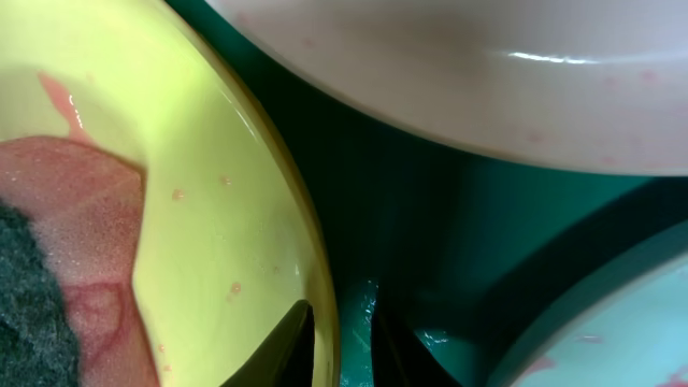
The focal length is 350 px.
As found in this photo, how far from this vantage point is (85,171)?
0.106 metres

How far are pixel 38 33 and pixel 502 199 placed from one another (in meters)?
0.130

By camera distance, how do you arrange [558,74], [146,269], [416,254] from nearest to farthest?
[558,74]
[416,254]
[146,269]

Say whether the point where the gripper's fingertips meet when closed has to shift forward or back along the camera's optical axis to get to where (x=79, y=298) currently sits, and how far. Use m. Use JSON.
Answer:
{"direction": "forward", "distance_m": 0.025}

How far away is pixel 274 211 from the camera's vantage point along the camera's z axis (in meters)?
0.095

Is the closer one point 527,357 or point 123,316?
point 527,357

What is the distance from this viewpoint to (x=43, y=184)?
112 mm

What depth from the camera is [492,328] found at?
94 mm

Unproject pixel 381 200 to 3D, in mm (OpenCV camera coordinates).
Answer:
(10, 2, 91)

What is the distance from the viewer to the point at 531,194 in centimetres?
8.1

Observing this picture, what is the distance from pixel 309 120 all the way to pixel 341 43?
0.023 meters

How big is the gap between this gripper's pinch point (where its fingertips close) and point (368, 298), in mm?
11

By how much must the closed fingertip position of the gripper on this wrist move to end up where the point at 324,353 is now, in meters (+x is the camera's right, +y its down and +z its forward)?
(-0.005, 0.012, 0.006)

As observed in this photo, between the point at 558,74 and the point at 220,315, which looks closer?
the point at 558,74

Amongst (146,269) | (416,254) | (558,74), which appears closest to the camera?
(558,74)

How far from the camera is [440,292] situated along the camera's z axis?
0.095 m

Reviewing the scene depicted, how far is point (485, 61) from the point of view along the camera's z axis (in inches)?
2.84

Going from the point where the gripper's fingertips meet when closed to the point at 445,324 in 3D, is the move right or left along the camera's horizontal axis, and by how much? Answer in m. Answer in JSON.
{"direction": "right", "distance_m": 0.030}

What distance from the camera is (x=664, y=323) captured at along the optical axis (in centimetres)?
7.9

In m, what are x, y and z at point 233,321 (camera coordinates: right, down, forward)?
(-0.034, 0.041, 0.111)

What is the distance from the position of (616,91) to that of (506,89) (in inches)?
0.76

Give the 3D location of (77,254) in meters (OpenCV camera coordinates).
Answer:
(-0.089, 0.021, 0.116)

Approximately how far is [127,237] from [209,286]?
1.22 inches

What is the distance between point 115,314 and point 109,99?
0.072 meters

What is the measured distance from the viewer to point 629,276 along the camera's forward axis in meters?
0.077

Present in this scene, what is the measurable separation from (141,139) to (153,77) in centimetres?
1.8

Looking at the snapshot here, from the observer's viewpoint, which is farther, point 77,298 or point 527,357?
point 77,298
